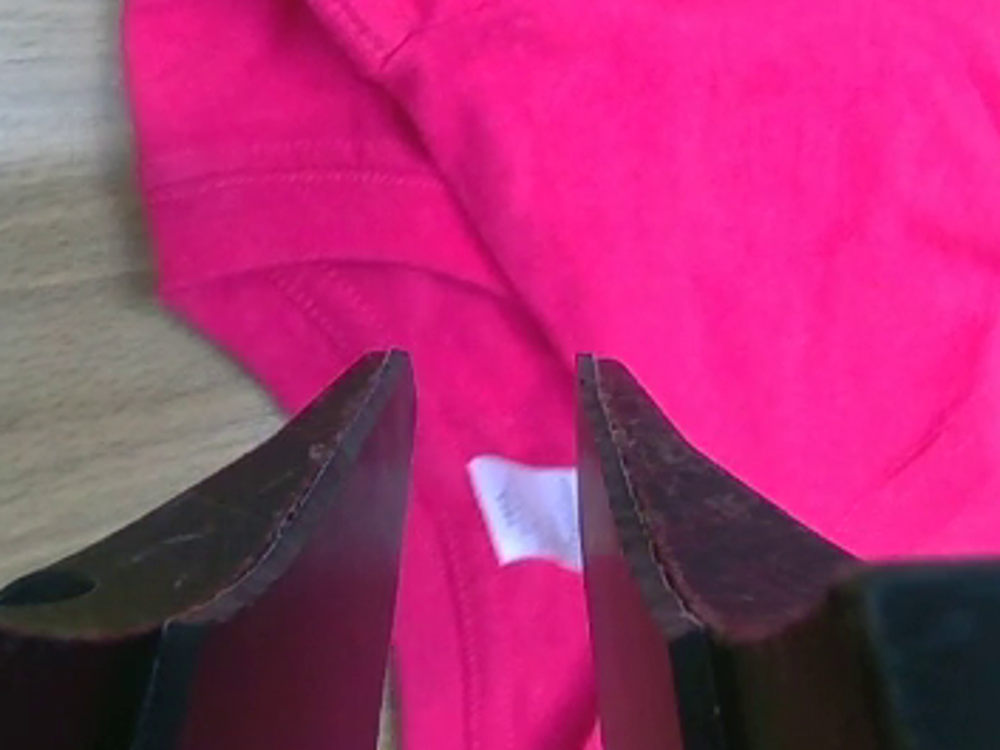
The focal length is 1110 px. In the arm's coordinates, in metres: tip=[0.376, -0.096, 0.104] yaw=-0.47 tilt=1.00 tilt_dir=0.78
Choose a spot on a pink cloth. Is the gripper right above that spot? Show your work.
Pink cloth: pixel (953, 97)
Where the gripper would land: (324, 346)
Gap right in the image ~ 0.172 m
Gap up in the image ~ 0.063 m
Image right, in the arm's axes = (cos(yaw), sin(yaw)) = (cos(-0.47), sin(-0.47)) = (0.892, -0.453)
Image up, in the arm's axes = (-sin(yaw), cos(yaw)) = (0.453, 0.892)
Move = gap right * image right + gap up * image up = 0.172 * (0.892, -0.453) + 0.063 * (0.453, 0.892) = (0.182, -0.022) m
Goal = tip + move = (0.376, -0.096) + (0.182, -0.022) = (0.558, -0.118) m
Length of the move = sqrt(0.182**2 + (-0.022)**2) = 0.183 m
Lined up (within 0.02 m)? 0.183 >= 0.02, so no
